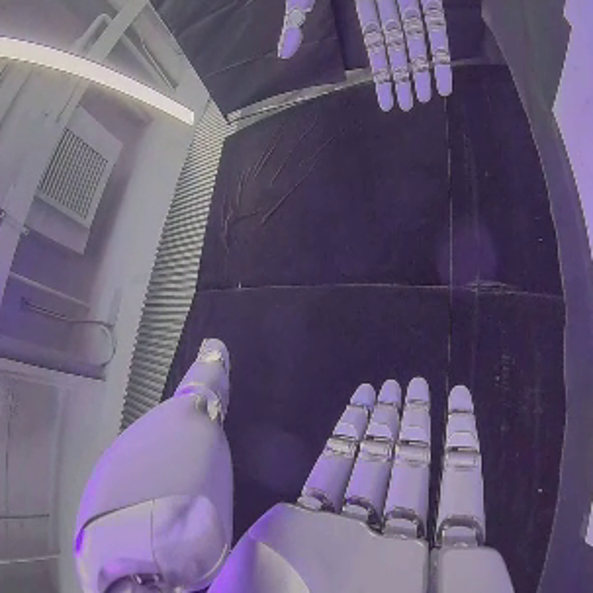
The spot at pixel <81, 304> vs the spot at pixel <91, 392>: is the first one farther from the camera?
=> yes
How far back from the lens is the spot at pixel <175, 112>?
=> approx. 5.3 ft
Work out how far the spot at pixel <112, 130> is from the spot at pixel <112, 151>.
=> approx. 0.8 ft
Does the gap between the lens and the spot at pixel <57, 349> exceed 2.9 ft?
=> yes
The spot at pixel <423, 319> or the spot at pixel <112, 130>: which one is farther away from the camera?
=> the spot at pixel <112, 130>
